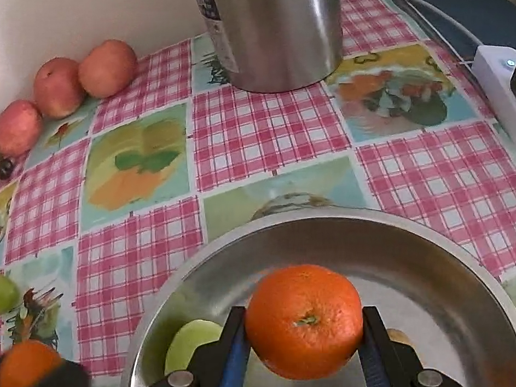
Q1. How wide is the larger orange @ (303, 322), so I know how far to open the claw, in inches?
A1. ~1.5 in

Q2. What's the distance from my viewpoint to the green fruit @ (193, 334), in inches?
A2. ~6.7 in

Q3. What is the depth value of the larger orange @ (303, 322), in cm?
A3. ~9.6 cm

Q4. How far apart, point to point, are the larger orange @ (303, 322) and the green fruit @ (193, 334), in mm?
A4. ~101 mm

